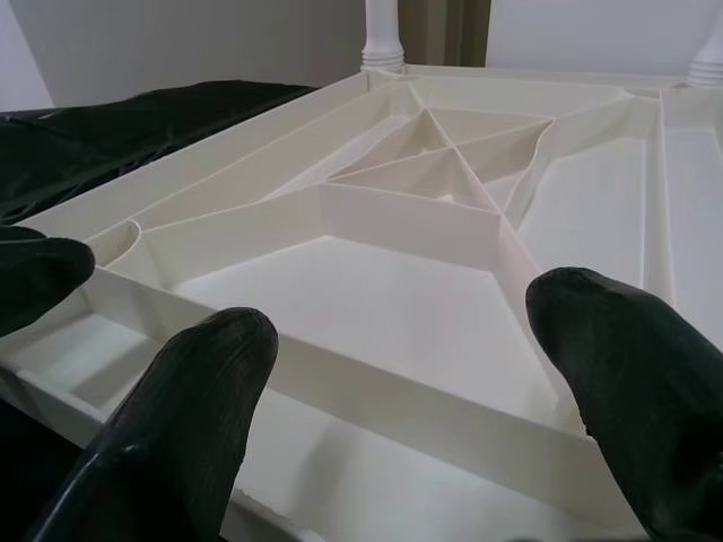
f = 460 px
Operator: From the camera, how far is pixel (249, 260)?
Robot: Roughly 0.240 m from the viewpoint.
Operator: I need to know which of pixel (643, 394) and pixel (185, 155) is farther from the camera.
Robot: The farther one is pixel (185, 155).
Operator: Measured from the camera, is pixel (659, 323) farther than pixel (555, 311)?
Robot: Nope
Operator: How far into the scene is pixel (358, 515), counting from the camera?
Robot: Maybe 0.124 m.
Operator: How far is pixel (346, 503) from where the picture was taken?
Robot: Roughly 0.127 m from the viewpoint.
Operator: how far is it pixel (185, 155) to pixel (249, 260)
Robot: It comes to 0.094 m.
